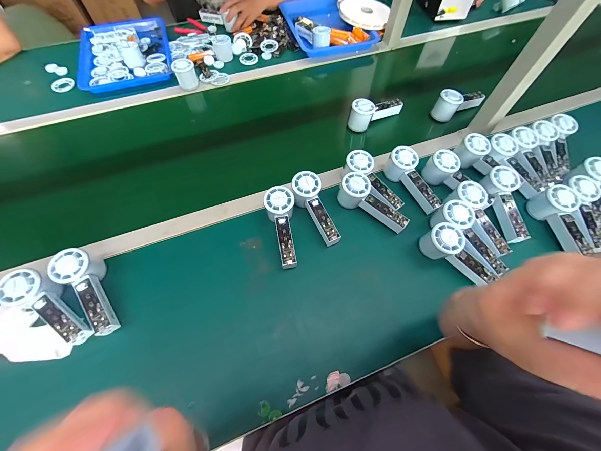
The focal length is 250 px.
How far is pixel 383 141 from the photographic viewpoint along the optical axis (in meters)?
1.019

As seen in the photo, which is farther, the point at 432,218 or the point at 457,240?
the point at 432,218

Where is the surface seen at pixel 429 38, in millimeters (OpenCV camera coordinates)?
(494, -715, 965)

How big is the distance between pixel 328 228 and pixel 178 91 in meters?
0.630

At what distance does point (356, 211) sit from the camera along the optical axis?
54.1cm

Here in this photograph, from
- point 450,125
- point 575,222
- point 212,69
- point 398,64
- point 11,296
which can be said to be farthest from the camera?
point 398,64

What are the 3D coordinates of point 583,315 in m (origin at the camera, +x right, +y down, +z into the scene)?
(0.147, 0.046, 0.131)

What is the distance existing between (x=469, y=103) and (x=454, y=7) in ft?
1.669

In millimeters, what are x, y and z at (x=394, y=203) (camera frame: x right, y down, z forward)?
(190, -45, 508)

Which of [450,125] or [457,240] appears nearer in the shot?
[457,240]

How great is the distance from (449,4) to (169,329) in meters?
1.284

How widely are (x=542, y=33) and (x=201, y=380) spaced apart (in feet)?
2.916

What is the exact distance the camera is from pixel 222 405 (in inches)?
18.77

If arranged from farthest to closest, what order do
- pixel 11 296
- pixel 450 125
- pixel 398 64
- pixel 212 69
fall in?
pixel 398 64 → pixel 212 69 → pixel 450 125 → pixel 11 296

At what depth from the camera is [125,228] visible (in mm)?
1031

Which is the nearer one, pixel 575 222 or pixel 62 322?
pixel 62 322

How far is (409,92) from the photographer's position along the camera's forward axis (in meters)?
1.179

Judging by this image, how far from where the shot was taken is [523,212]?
21.83 inches

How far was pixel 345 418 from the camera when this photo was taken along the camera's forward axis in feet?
0.888

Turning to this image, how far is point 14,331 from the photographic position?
40.6 centimetres

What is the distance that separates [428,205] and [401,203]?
2.42 inches

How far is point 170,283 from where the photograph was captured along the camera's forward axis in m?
0.494

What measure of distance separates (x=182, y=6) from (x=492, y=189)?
3.900 feet
